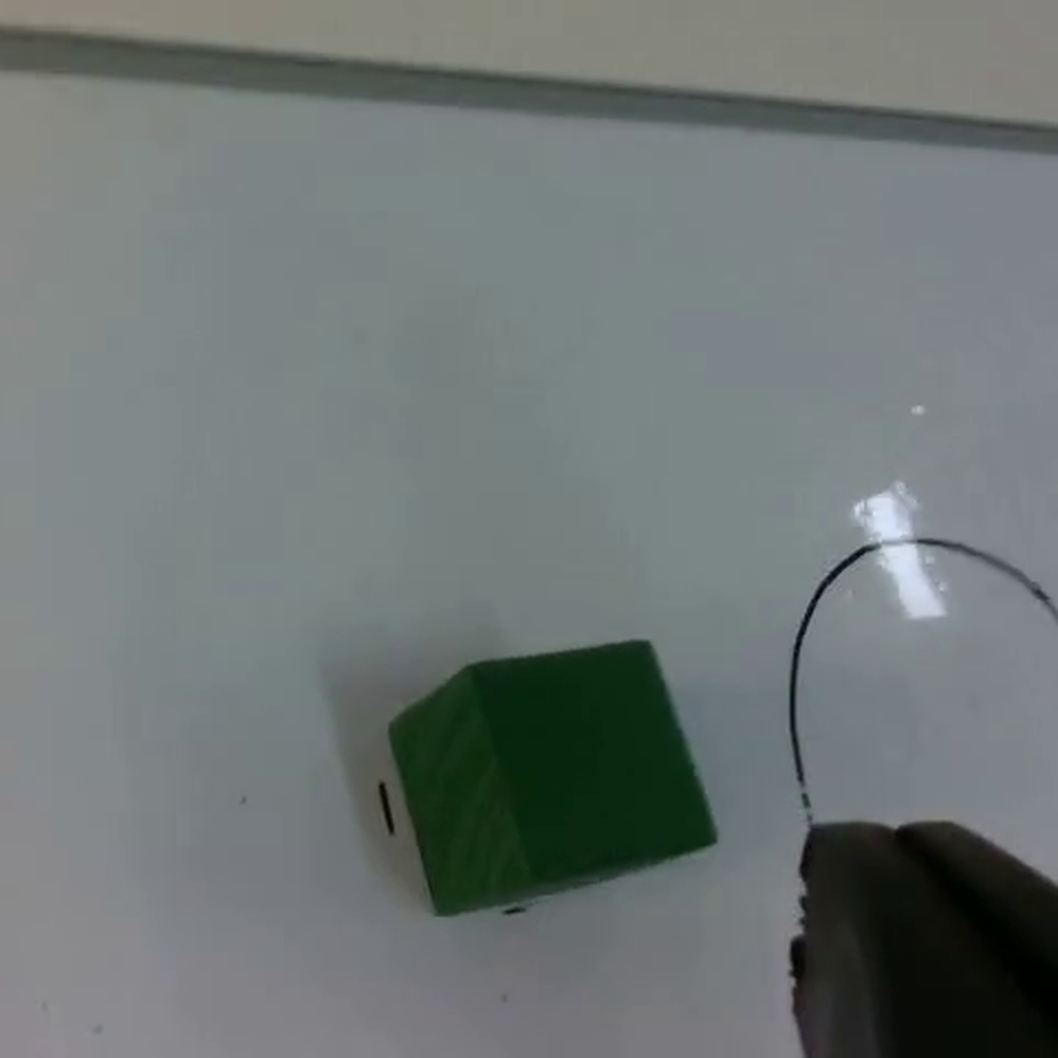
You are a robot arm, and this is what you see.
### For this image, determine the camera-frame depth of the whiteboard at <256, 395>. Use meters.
0.363

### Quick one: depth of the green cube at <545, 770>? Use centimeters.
28.9

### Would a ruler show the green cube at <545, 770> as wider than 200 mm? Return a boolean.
false

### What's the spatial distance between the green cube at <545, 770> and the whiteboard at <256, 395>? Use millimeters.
134

